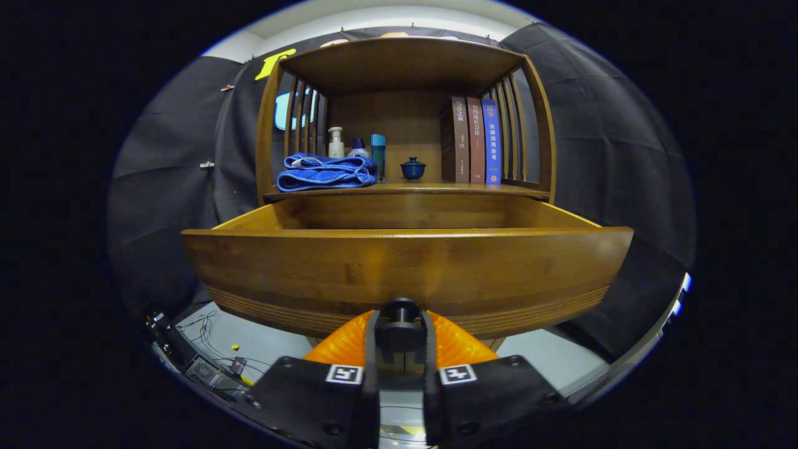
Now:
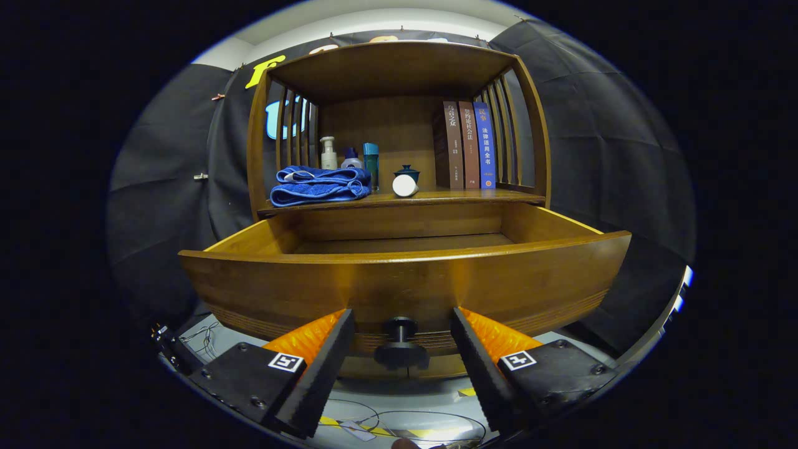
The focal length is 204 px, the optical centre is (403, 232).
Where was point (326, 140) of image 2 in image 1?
[335, 130]
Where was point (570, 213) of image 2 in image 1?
[574, 211]
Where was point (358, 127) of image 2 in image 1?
[366, 120]
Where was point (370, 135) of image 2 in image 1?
[378, 128]
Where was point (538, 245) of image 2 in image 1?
[540, 231]
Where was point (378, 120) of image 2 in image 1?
[386, 113]
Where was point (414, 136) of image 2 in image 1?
[421, 130]
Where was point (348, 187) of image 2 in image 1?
[354, 174]
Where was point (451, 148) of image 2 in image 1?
[458, 142]
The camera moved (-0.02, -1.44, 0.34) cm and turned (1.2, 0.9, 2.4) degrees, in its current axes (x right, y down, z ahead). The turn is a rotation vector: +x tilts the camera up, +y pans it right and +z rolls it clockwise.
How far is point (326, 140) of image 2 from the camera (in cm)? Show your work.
In image 1: (335, 130)
Lens distortion: too large to triangulate
Estimated depth ≈ 46.5 cm
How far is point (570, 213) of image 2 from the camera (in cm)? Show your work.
In image 1: (574, 211)
Lens distortion: too large to triangulate
Estimated depth ≈ 68.4 cm
